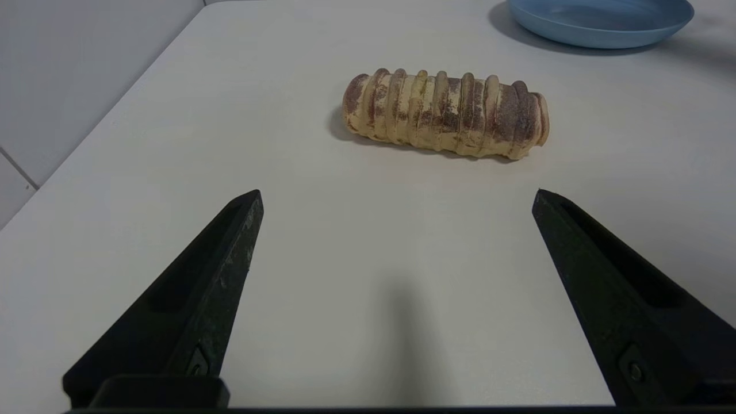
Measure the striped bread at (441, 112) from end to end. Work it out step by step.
Physical size: about 14.3 cm
Opposite edges: (342, 104), (549, 121)
Apparent size = sqrt((549 - 342)^2 + (121 - 104)^2) = 208 px
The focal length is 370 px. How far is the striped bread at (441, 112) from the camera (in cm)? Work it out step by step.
Depth = focal length * physical size / apparent size = 370 * 14.3 / 208 = 25.4 cm
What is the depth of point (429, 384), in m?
0.162
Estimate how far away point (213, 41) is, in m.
0.431
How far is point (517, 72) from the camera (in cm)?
35.1
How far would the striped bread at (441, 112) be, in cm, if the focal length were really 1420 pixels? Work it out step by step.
Depth = focal length * physical size / apparent size = 1420 * 14.3 / 208 = 97.6 cm
